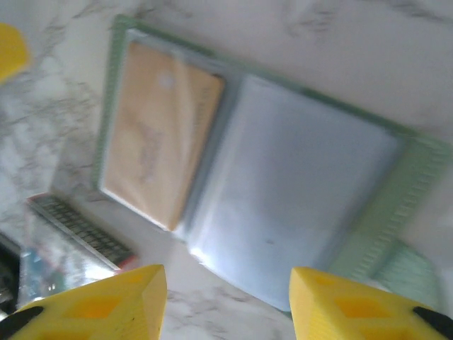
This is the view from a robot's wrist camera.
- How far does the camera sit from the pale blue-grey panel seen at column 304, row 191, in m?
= 0.126
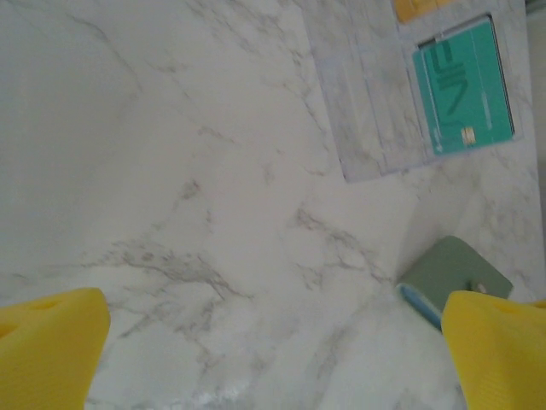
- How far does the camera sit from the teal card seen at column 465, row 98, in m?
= 0.249
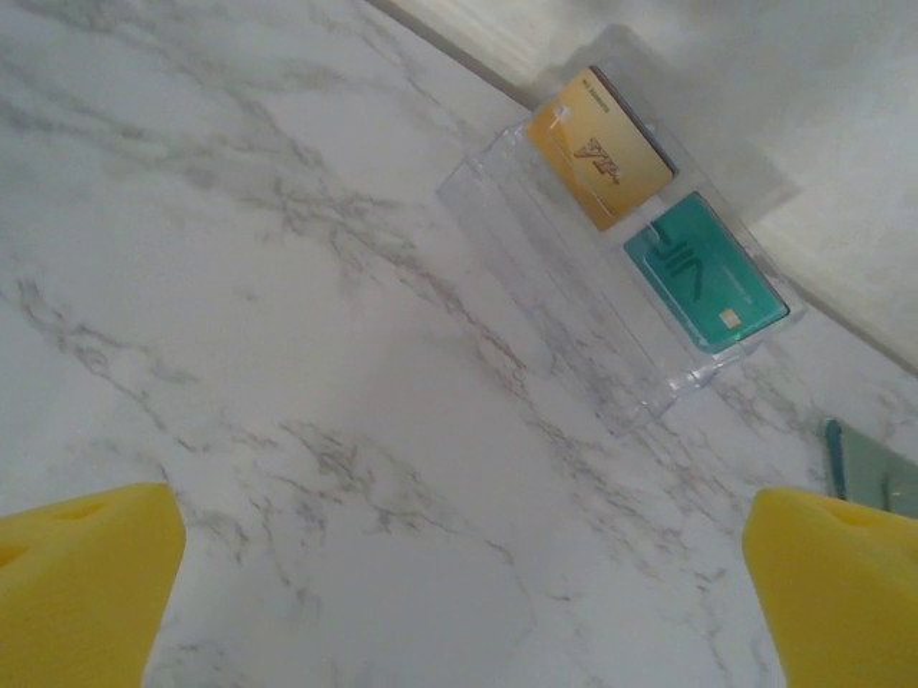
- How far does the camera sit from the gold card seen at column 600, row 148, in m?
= 0.343
